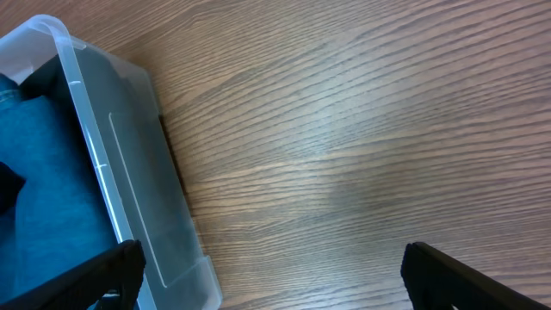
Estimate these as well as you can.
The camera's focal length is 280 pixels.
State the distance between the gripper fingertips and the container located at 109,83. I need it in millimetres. about 298mm
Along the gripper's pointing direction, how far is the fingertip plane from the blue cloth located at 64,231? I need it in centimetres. about 14.5cm
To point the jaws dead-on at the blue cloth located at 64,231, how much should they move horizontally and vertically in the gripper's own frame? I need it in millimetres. left 209mm, down 113mm
